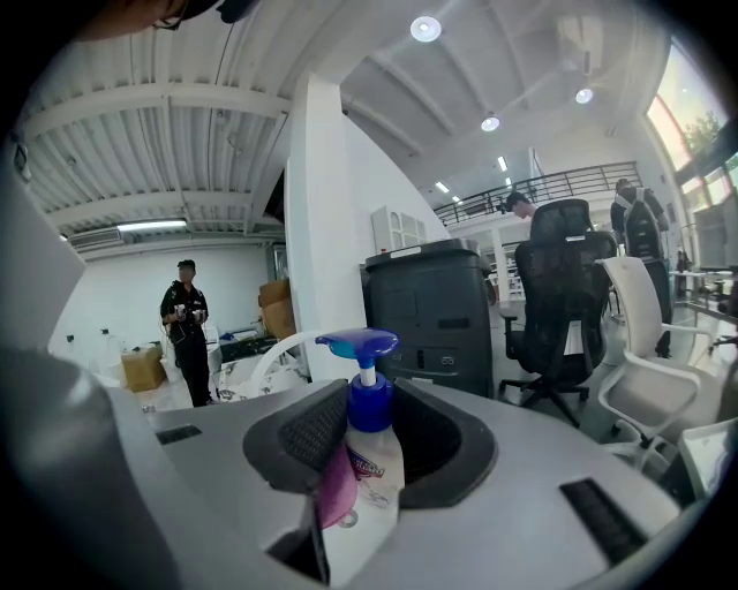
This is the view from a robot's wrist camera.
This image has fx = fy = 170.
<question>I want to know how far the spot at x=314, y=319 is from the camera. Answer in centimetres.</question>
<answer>It's roughly 70.1 centimetres from the lens.</answer>
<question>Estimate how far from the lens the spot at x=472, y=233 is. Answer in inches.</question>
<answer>Its depth is about 186.3 inches.</answer>
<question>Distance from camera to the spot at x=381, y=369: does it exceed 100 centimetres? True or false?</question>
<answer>false</answer>
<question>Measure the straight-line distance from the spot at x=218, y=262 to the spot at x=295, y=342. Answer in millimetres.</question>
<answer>Around 4014 millimetres, point to point.</answer>
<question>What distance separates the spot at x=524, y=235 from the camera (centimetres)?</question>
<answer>Close to 382.4 centimetres.</answer>
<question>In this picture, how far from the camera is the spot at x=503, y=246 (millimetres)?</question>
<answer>It's 4323 millimetres away.</answer>
